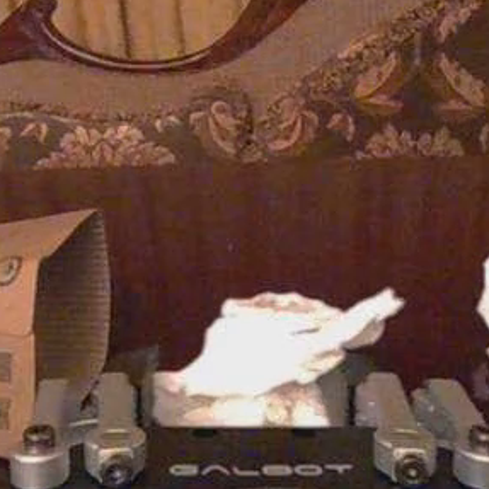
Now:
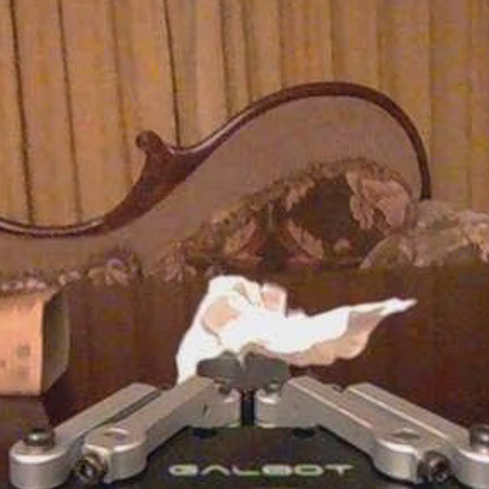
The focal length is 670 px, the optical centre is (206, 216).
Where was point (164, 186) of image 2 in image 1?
[280, 10]
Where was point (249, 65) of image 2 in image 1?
out of view
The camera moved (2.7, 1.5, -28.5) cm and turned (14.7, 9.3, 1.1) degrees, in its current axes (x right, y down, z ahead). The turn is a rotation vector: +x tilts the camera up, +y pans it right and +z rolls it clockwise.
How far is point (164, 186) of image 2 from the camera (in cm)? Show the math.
Same point in image 1: (280, 10)
Lens distortion: small
Without the rotation = (280, 10) rotated by (-14.7, -9.3, -1.1) degrees = (167, 189)
Disparity in x = 167 - 164 = 3 px, too small to triangulate
Depth ≈ 195.1 cm
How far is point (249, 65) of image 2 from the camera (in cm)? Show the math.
Same point in image 1: out of view, so can't triangulate
Depth ≈ 238.7 cm
